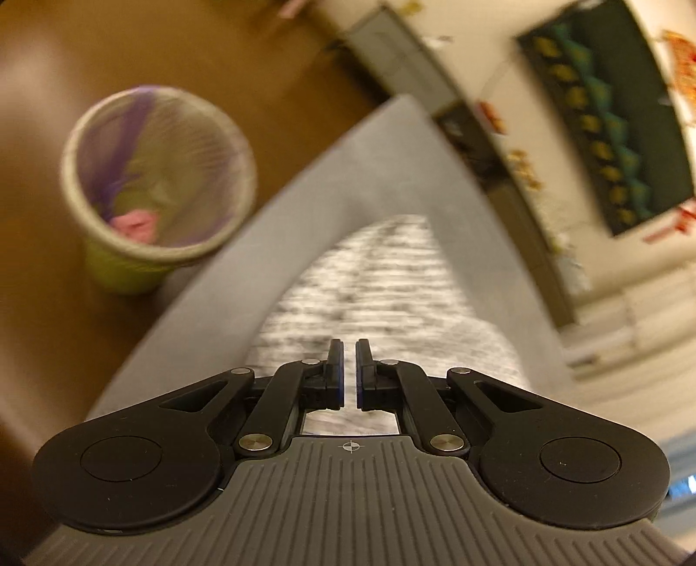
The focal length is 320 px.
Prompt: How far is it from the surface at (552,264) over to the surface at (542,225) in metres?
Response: Close to 0.26 metres.

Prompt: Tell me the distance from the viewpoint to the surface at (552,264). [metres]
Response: 1.78 metres.

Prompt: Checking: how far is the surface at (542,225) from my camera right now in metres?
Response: Its depth is about 1.73 metres.

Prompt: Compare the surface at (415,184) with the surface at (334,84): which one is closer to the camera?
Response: The surface at (415,184) sits closer.

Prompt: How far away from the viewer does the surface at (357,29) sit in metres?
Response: Around 1.29 metres.

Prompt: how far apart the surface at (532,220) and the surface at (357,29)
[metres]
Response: About 1.41 metres.

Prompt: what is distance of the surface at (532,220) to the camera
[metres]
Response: Looks like 1.65 metres.

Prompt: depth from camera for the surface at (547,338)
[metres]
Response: 0.74 metres.

